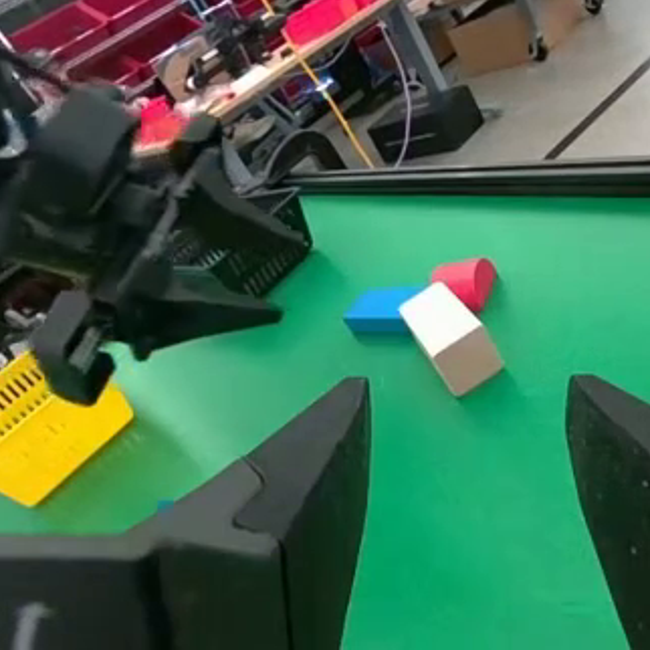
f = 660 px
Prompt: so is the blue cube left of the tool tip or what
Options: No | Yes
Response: Yes

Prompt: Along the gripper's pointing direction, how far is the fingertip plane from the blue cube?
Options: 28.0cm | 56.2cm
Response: 28.0cm

